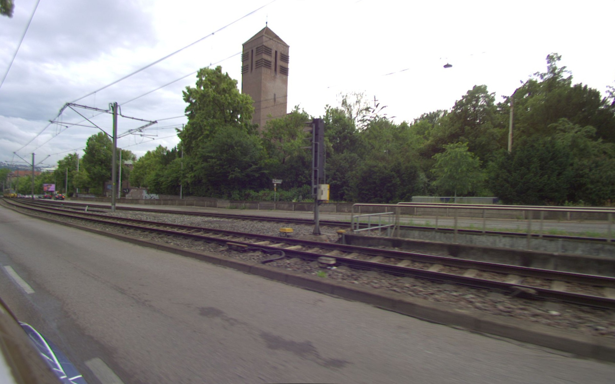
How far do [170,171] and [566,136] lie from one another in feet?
145

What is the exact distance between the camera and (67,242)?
35.0ft

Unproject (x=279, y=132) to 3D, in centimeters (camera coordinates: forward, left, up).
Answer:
(4335, 321, 778)

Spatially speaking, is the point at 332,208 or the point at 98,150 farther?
the point at 98,150

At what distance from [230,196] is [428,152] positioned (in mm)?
30063

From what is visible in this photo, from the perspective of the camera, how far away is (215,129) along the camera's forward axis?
38.0 metres

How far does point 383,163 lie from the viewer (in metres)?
27.2

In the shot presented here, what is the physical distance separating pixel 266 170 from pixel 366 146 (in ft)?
46.8

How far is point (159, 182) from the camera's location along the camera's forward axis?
46.1m

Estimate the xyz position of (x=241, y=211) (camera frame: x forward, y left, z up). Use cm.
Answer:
(3174, 611, -201)

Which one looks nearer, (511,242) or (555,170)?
(511,242)

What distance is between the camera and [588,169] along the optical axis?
72.0ft

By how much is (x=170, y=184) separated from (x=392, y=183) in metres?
32.3

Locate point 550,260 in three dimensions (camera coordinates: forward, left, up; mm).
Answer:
(6185, -4787, -1315)

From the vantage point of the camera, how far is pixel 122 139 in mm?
23998

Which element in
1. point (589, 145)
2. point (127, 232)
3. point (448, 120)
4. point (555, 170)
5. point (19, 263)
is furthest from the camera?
point (448, 120)

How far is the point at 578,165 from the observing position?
22.6 m

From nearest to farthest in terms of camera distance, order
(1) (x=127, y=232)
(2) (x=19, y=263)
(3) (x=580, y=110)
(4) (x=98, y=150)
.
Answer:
1. (2) (x=19, y=263)
2. (1) (x=127, y=232)
3. (3) (x=580, y=110)
4. (4) (x=98, y=150)

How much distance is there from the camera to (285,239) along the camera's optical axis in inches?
423

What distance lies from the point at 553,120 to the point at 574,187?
10.9m

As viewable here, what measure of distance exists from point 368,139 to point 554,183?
2895cm

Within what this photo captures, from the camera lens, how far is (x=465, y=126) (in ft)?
138

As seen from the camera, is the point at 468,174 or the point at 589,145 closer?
the point at 589,145
